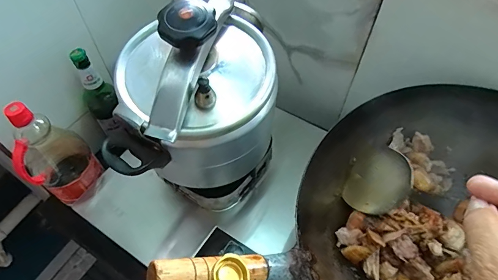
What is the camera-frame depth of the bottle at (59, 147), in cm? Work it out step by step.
Opposite edges: (3, 113), (104, 170)
True size parallel to the image plane ≈ 21.2 cm
Size in the image = √((104 − 3)² + (170 − 113)²) = 116 px
Focal length ≈ 350 px
Depth = focal length × true size / size in the image = 350 × 21.2 / 116 = 64.0 cm
